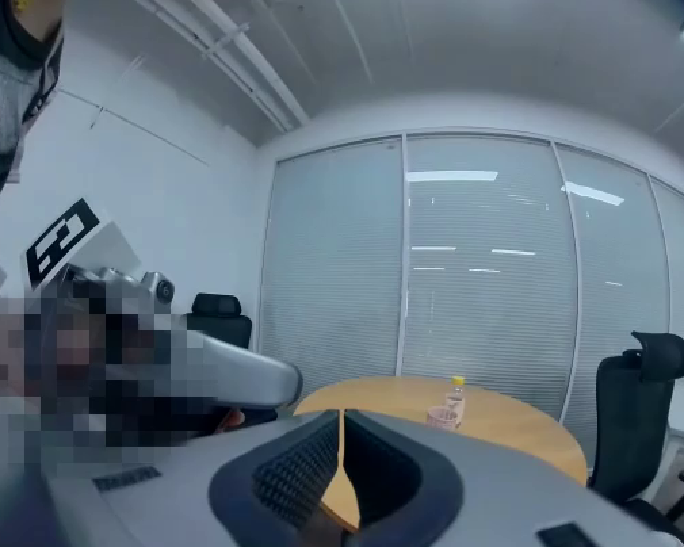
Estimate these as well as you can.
How far does pixel [174, 263] lie from the point of view of this shot?
=> 1.1 metres
i need the depth for pixel [283, 298]
=> 1.5 metres
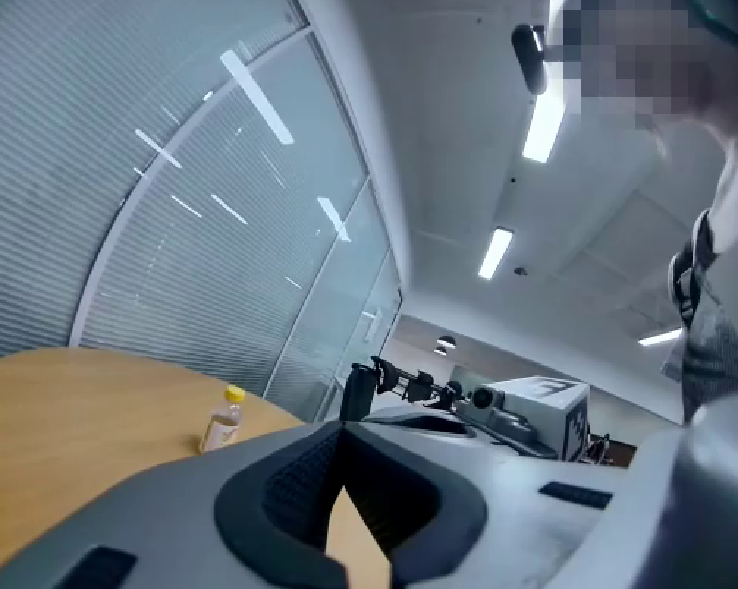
How far does pixel [449, 293] lie from the point of view of this shot?
=> 4.4 metres
i need the depth for pixel [414, 210]
=> 3.1 metres
